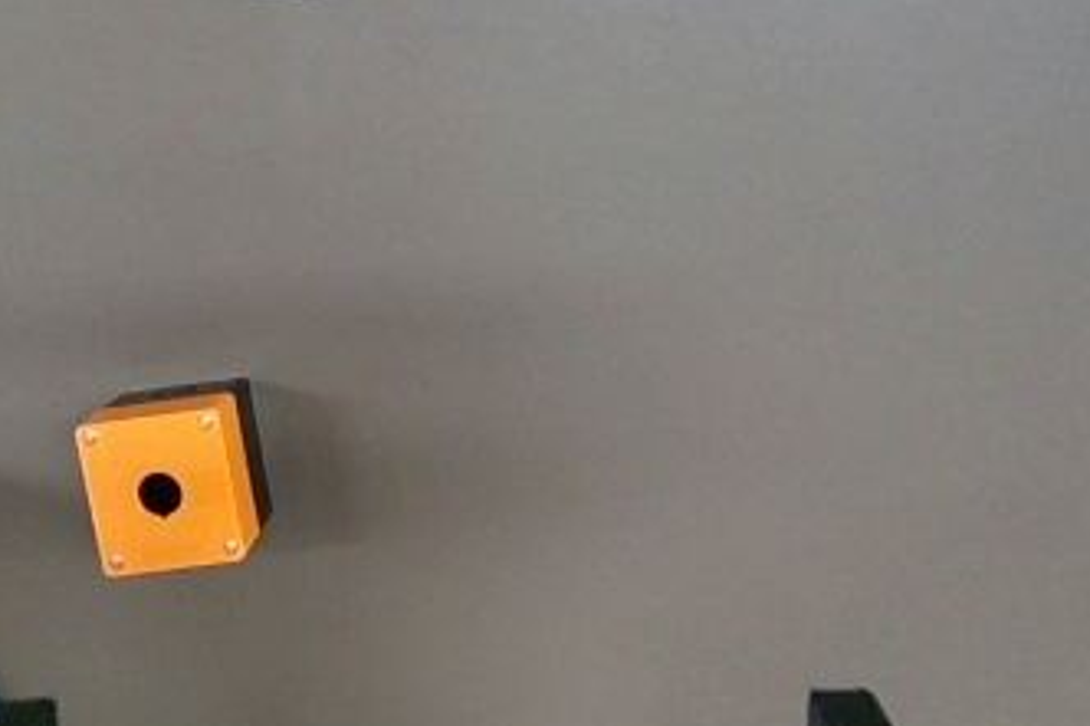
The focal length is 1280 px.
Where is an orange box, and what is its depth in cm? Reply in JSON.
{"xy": [172, 464], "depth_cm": 61.3}
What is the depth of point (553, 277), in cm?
65.7
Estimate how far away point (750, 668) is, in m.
0.687
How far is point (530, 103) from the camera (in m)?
0.644
